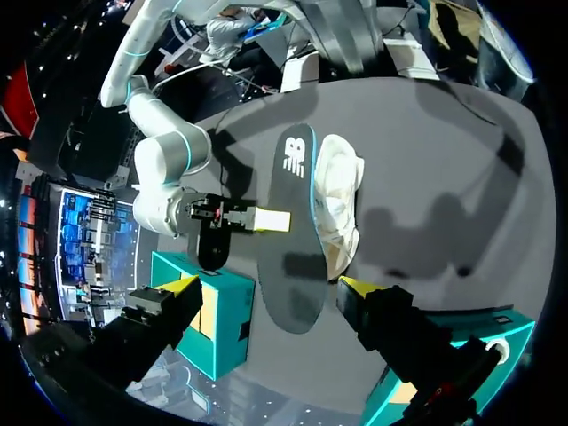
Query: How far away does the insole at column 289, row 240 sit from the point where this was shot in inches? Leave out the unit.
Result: 8.3
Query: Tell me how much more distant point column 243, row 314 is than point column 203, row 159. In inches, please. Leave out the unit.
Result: 2.7
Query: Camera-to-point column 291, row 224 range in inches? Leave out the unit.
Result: 8.4
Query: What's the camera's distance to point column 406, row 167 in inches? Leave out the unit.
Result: 13.5
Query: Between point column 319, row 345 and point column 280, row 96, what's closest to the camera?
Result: point column 319, row 345
